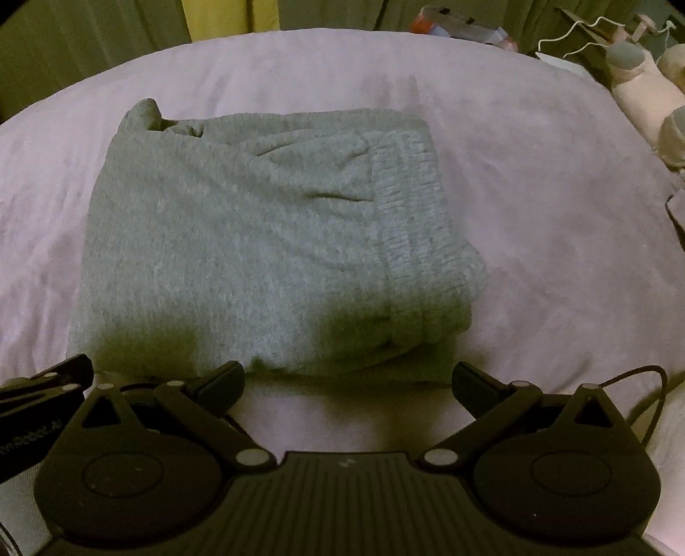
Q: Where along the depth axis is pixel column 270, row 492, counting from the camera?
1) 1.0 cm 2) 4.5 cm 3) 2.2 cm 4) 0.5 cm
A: 2)
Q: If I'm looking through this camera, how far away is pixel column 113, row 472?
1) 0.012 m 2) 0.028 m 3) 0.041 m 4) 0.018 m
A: 3)
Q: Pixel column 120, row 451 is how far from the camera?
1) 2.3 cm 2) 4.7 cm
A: 2)
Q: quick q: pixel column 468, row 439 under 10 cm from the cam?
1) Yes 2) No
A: 1)
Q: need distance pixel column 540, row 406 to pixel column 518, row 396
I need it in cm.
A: 0.8 cm
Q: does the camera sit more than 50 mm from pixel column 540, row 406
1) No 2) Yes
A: 2)
